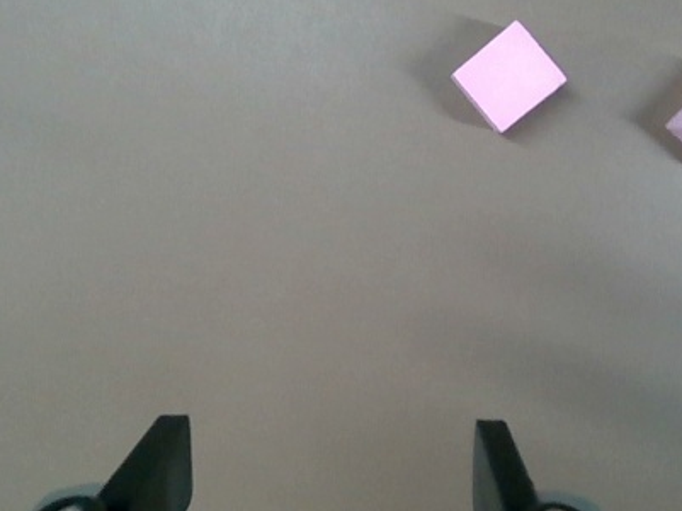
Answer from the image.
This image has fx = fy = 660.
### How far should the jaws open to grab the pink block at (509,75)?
around 6.6 cm

